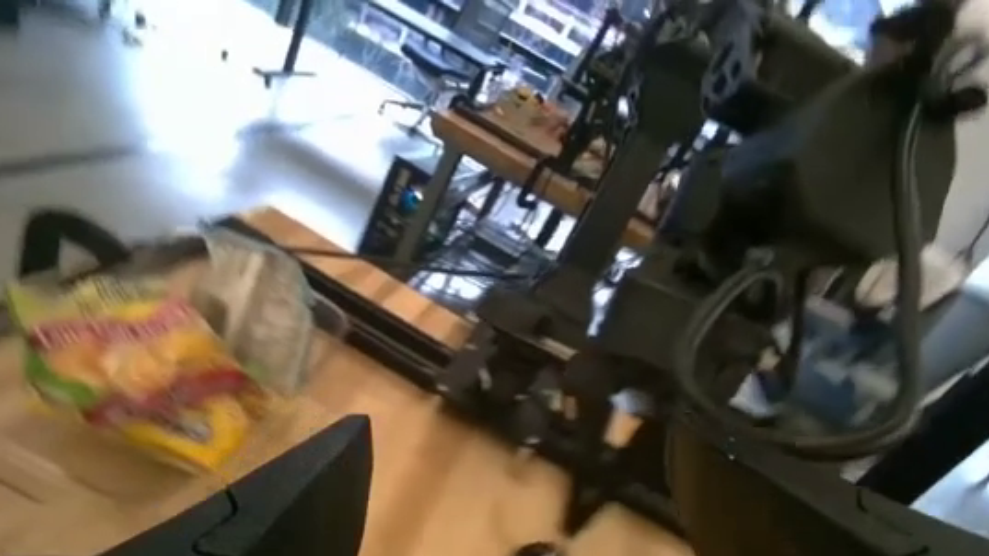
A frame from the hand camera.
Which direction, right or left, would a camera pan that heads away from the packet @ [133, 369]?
right
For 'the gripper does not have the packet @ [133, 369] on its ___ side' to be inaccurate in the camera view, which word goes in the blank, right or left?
left
